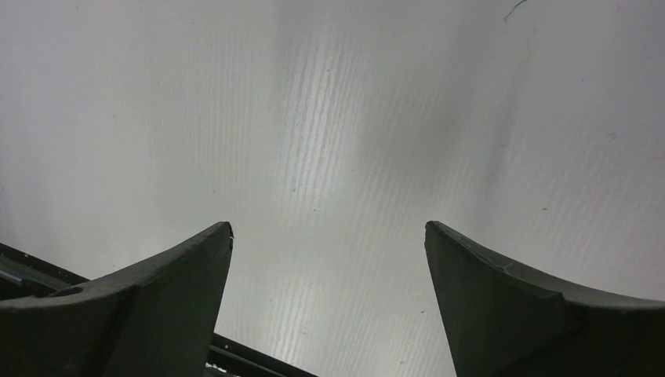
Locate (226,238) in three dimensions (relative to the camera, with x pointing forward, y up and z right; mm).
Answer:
(140, -20, -43)

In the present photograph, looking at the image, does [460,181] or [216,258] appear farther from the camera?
[460,181]

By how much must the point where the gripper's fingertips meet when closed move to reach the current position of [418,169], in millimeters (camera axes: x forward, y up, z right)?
(64, 30, 57)

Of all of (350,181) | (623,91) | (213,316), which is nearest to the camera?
(213,316)

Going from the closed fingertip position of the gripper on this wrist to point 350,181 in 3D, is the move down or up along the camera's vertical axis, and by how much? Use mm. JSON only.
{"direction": "up", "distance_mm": 22}

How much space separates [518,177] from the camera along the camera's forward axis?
196mm

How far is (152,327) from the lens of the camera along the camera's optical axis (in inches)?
3.29

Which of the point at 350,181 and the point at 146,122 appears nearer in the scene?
the point at 350,181

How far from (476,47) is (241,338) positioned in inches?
11.92

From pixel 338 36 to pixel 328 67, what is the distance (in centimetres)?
1.8

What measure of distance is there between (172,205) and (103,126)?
0.285ft

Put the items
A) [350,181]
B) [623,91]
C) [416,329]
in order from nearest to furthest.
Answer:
[623,91]
[350,181]
[416,329]

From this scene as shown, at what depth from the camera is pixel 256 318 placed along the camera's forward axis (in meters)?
0.303

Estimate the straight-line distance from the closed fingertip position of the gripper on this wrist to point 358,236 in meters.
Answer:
0.097

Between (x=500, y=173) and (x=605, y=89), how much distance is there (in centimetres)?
6.4

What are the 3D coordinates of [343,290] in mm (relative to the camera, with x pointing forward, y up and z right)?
(263, -78, 10)

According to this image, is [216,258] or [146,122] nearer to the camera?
[216,258]

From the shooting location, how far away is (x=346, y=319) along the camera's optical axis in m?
0.271

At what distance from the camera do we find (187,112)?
0.829 ft

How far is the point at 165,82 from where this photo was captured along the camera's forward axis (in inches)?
9.83

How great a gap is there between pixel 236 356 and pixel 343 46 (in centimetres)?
29.4

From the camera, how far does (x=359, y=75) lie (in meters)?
0.205

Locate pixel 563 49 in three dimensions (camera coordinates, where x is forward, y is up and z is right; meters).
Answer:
(0.170, 0.071, 0.118)

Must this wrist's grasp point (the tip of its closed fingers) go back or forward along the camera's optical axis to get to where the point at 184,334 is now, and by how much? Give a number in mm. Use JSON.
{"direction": "back", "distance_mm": 48}

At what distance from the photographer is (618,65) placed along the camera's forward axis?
0.166 m

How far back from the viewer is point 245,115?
23.9cm

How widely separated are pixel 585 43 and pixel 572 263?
12.4 cm
